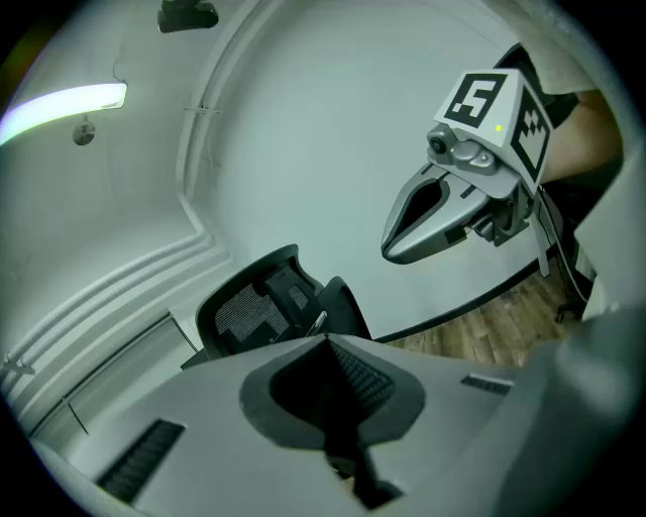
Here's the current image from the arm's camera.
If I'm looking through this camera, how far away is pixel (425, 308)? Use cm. 110.1cm
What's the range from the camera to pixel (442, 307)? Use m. 1.024m
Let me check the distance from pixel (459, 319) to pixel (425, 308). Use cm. 29.8cm
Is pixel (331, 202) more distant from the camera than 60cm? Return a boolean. true
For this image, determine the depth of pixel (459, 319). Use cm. 91.9cm
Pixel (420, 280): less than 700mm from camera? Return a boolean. false
